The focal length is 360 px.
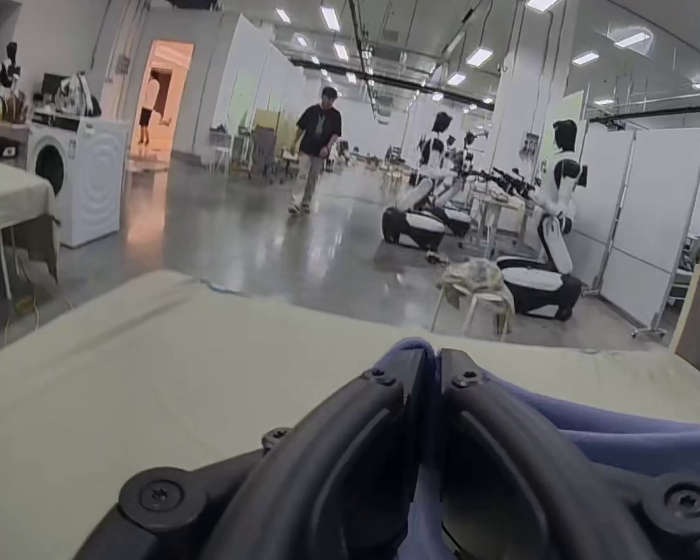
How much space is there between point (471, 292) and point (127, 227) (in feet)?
9.248

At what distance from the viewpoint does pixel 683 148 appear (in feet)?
6.174

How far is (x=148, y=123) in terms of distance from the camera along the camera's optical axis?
21.640ft

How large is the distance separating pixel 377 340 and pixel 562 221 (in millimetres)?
2148

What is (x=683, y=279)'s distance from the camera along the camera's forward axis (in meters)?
2.798

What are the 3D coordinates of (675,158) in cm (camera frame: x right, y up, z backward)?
(265.5, 88.1, -198.9)

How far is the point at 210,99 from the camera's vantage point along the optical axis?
620.9 cm

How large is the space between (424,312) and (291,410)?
1.821 meters

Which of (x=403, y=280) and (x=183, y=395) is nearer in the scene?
(x=183, y=395)

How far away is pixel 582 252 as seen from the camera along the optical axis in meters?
3.458

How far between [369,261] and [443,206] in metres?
2.385

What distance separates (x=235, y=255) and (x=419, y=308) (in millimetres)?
1498

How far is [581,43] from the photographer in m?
5.881

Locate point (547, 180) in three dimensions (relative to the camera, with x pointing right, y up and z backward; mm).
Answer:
(1494, 728, -2374)

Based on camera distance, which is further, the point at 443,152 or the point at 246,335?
the point at 443,152

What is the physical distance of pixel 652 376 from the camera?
89.4 centimetres

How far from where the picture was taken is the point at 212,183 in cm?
552.0

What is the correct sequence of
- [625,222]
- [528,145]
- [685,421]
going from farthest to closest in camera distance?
[528,145]
[625,222]
[685,421]

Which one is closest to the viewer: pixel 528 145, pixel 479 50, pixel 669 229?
pixel 669 229

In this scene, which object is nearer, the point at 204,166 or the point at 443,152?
the point at 443,152

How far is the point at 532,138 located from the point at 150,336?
607.5 cm

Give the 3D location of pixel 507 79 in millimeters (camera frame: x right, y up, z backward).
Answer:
(2652, 3443, -5103)

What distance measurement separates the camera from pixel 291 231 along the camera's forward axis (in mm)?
3913
